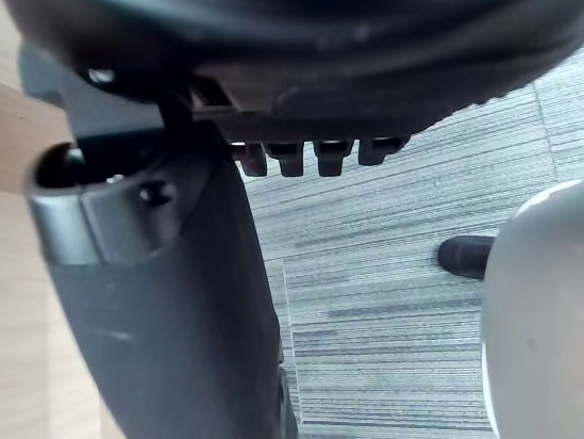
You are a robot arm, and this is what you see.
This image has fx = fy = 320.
[request] From the camera, how far is the point at (422, 206) (mm)?
[reply] 557 mm.
[request] What's the 3D distance the point at (576, 75) to the point at (0, 59) (mm)?
[reply] 755 mm.
[request] Tell me the distance between the camera and the carpet at pixel (404, 366). Measure in mm.
[reply] 538 mm.
[request] Distance from camera to the point at (551, 280): does it exceed 400 mm? Answer yes or no.
[reply] No.
[request] Seen from the camera, which is farther off, the point at (0, 59) or the point at (404, 187)?
[reply] The point at (404, 187).
[request] which is nearer, the point at (374, 228) or the point at (277, 209)
[reply] The point at (374, 228).
